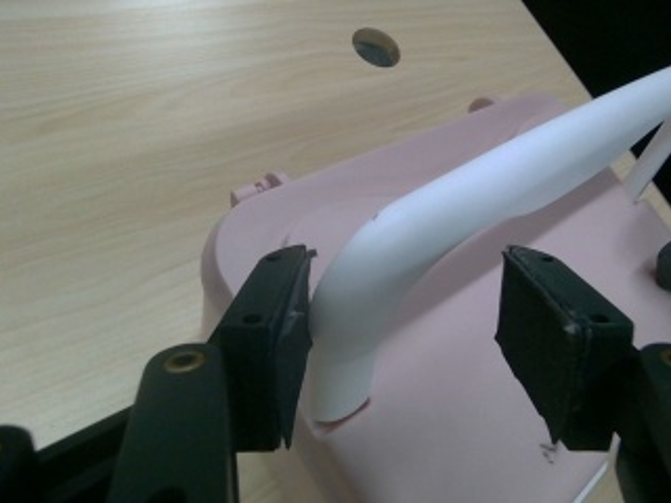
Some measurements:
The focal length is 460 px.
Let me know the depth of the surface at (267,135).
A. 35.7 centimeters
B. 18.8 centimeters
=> A. 35.7 centimeters
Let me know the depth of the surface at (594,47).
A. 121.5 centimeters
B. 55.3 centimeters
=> B. 55.3 centimeters
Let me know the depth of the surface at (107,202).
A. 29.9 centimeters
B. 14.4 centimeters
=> A. 29.9 centimeters
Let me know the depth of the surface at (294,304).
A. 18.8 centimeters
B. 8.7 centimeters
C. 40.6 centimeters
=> B. 8.7 centimeters
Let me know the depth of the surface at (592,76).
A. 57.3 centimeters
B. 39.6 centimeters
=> A. 57.3 centimeters
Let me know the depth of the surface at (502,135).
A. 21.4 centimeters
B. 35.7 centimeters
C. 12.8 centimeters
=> A. 21.4 centimeters
